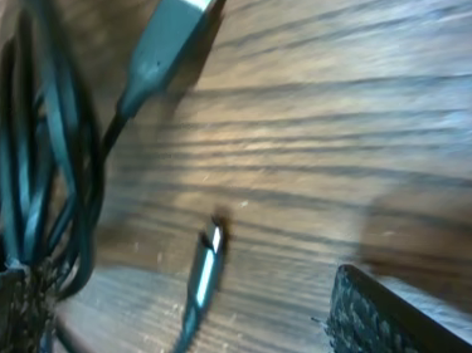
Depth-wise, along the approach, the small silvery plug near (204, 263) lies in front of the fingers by 3.6 cm.
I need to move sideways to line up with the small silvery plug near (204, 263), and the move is 0.3 cm to the right.
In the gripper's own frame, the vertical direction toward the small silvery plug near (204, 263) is down.
